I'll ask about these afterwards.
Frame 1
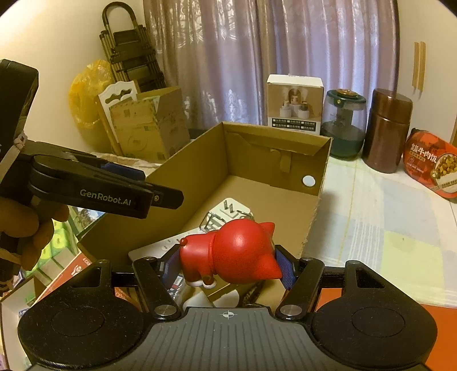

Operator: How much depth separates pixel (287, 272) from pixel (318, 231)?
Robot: Something like 0.234 m.
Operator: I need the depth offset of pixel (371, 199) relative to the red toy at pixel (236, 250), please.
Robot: Roughly 0.258 m farther from the camera.
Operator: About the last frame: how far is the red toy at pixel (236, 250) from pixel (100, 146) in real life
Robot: Around 1.648 m, point to point.
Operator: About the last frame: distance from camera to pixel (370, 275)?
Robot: Looks like 0.070 m.
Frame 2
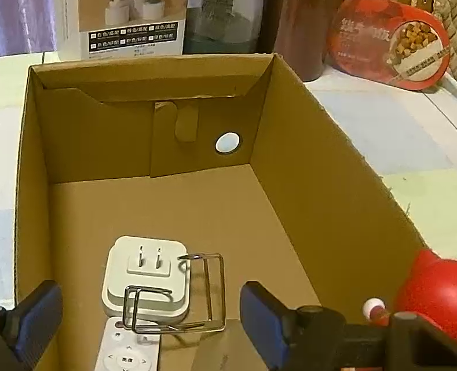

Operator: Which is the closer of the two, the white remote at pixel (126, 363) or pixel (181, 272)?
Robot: The white remote at pixel (126, 363) is nearer the lens.
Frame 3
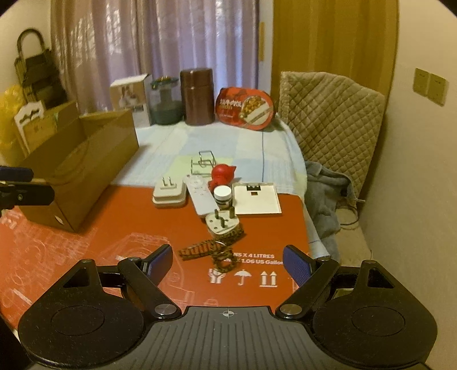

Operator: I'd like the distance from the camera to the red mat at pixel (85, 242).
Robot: Estimated at 0.331 m.
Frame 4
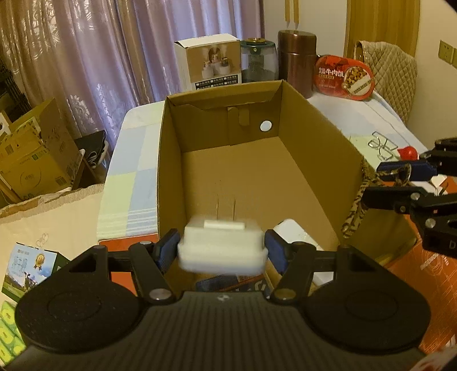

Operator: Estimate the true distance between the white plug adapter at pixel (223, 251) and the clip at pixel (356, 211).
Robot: 0.105 m
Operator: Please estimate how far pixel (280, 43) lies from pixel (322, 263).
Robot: Just about 0.576 m.
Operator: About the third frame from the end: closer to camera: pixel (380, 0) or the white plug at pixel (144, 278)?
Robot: The white plug at pixel (144, 278) is closer to the camera.
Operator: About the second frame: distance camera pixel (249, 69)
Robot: Roughly 0.365 m from the viewpoint.
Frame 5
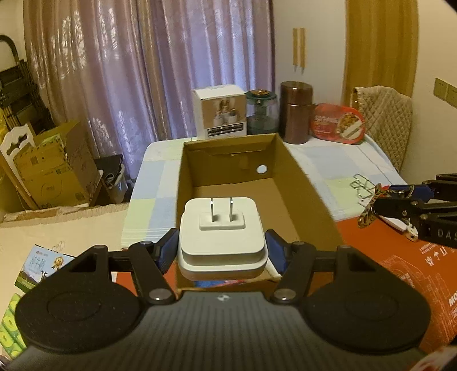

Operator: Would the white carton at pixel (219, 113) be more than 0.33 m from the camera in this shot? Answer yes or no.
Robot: Yes
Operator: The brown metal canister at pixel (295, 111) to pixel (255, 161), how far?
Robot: Around 0.256 m.
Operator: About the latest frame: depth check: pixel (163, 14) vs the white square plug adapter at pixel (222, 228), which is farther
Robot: It would be pixel (163, 14).
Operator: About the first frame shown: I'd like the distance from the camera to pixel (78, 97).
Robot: 1.046 m.
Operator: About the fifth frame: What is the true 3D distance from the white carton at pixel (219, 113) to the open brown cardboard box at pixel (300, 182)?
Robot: I'd say 0.319 m.
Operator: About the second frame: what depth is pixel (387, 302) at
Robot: Around 0.262 m.
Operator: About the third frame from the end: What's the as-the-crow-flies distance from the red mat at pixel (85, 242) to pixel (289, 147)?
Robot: They're about 0.560 m apart.
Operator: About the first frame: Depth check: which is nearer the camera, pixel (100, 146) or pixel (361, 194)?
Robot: pixel (361, 194)
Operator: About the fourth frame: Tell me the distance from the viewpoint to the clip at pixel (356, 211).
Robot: 0.140 m from the camera.
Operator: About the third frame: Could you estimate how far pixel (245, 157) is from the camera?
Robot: Pixel (245, 157) sits about 0.533 m away.
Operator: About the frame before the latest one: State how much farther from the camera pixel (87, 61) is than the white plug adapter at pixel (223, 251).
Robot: I'd say 0.909 m.
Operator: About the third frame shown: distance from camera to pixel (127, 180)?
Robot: I'd estimate 0.474 m.
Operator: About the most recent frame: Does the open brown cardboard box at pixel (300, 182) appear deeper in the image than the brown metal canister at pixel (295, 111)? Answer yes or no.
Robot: No
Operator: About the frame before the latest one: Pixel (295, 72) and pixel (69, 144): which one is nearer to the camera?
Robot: Should be pixel (295, 72).
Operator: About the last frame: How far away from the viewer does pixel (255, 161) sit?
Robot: Roughly 0.505 m from the viewpoint.
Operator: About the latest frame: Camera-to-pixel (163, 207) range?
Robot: Its depth is about 0.487 m.
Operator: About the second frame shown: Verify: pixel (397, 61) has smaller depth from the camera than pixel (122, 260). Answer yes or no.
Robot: No
